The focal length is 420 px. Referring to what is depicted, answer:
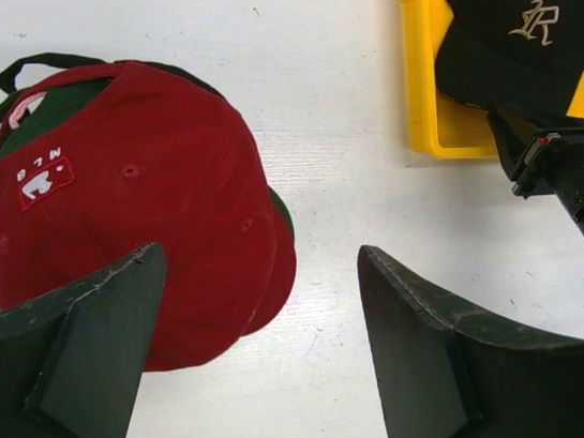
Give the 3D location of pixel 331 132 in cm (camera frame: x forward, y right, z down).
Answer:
(50.1, 4.7, -10.4)

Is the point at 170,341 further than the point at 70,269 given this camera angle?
Yes

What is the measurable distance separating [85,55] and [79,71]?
0.232 meters

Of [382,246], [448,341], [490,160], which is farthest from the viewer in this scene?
[490,160]

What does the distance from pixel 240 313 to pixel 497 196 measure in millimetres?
443

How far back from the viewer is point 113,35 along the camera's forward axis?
0.432 m

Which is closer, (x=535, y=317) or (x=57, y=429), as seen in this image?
(x=57, y=429)

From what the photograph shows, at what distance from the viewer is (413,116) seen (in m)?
0.512

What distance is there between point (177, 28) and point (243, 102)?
4.23 inches

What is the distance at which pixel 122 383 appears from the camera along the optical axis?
11.1 cm

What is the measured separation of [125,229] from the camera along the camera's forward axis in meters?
0.202

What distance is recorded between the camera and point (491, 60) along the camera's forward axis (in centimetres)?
49.9

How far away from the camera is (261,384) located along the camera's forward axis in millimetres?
482

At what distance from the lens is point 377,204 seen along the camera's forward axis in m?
0.519

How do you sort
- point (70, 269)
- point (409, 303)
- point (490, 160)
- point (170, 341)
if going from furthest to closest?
point (490, 160), point (170, 341), point (70, 269), point (409, 303)

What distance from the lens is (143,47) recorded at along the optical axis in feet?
1.445

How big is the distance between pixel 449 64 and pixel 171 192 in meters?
0.430

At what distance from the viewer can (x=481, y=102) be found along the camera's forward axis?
1.634 feet

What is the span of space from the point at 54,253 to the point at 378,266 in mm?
160

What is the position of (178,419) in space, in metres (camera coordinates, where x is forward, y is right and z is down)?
(0.457, -0.124, 0.218)

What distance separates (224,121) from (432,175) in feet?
1.190

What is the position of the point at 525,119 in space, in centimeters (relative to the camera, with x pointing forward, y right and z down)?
(42.6, 23.4, -10.0)

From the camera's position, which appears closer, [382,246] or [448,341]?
[448,341]
